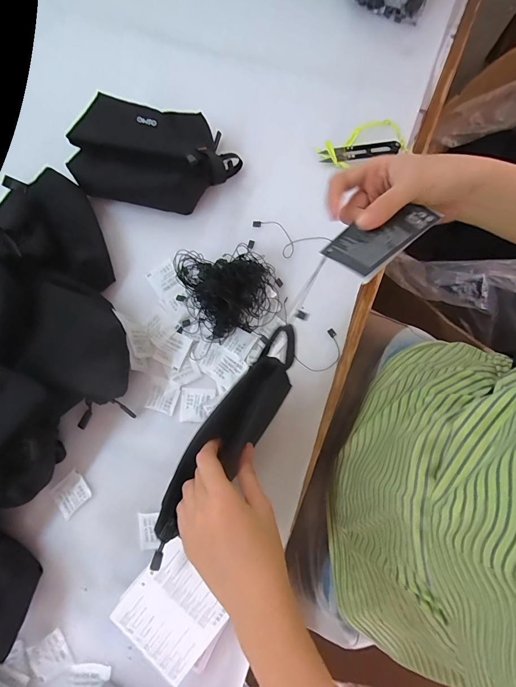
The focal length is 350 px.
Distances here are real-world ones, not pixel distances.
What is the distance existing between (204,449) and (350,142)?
0.433 m

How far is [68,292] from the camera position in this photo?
15.30 inches

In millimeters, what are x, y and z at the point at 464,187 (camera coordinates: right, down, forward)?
(170, -128, 289)

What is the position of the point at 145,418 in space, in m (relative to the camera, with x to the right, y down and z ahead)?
(-0.133, 0.089, 0.417)

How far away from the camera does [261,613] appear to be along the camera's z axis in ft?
0.825

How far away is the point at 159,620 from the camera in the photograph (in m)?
0.343

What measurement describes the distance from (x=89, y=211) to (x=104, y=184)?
0.136ft

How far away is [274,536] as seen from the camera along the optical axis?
0.281 meters

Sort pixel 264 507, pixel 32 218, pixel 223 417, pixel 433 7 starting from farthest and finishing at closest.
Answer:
pixel 433 7 > pixel 32 218 > pixel 223 417 > pixel 264 507

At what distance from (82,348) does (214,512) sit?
9.09 inches

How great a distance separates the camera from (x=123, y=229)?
1.540ft

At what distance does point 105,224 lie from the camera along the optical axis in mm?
471

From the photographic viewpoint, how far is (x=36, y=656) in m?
0.371

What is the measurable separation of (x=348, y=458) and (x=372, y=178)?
1.001 feet

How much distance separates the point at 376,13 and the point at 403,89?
125 millimetres

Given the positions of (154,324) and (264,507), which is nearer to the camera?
(264,507)

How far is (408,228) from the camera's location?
27.8cm

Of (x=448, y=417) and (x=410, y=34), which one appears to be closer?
(x=448, y=417)

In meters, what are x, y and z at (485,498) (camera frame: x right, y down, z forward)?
(0.163, 0.111, 0.252)

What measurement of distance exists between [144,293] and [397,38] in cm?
51.3

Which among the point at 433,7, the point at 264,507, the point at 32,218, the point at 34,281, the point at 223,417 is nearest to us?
the point at 264,507

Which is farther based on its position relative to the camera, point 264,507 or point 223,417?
point 223,417

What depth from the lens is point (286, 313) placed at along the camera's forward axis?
1.415ft
